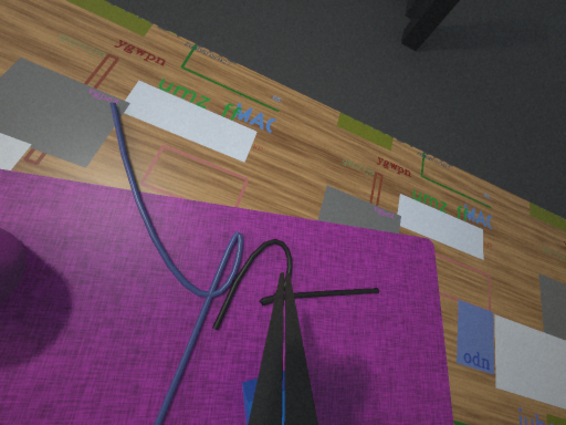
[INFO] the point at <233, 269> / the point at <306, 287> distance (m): 0.080
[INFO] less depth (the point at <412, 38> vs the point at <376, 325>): point at <376, 325>
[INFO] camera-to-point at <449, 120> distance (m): 1.438
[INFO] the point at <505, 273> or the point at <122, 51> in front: point at <122, 51>
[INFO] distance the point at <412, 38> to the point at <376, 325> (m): 1.829
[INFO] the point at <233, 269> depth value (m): 0.238
